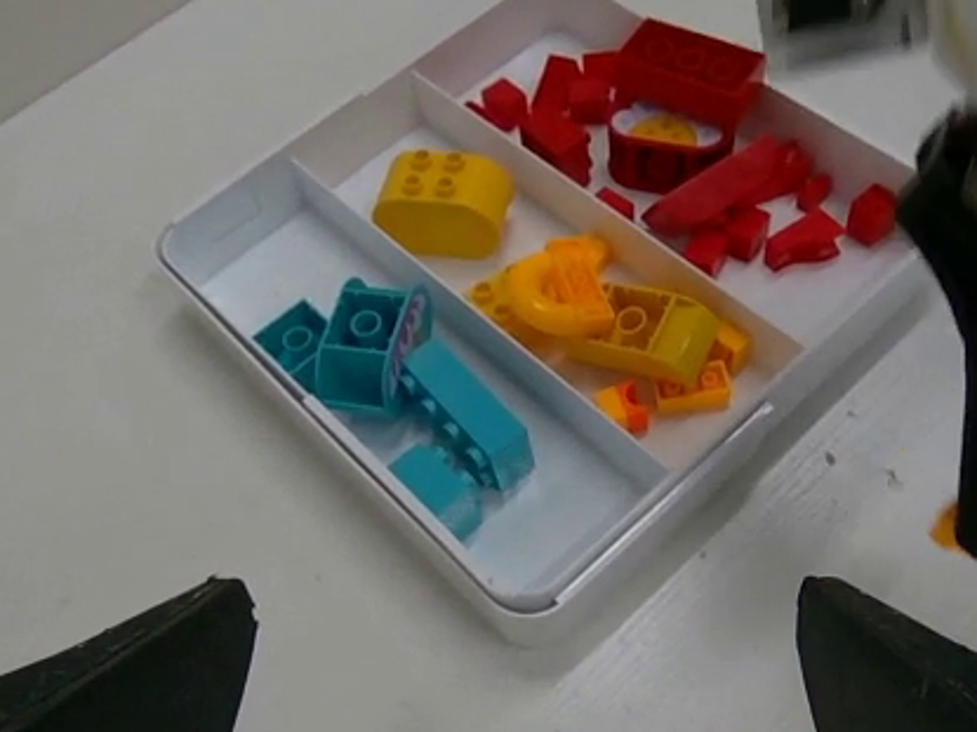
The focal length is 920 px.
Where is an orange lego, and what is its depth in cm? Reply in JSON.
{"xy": [712, 391], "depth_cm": 39.0}
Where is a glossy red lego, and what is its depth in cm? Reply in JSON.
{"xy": [683, 71], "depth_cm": 42.3}
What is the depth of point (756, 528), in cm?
38.3
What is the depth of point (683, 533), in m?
0.385
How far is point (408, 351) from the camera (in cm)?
39.5
